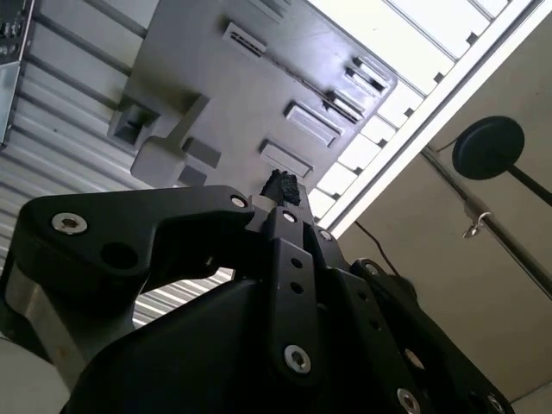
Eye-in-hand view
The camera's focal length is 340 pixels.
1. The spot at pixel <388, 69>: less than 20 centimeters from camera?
no
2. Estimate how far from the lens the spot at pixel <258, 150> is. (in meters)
0.358 meters
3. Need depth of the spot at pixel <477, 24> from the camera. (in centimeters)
30.1 centimeters
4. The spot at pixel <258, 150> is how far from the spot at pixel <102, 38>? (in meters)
0.177 meters
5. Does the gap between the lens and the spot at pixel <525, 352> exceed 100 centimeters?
yes
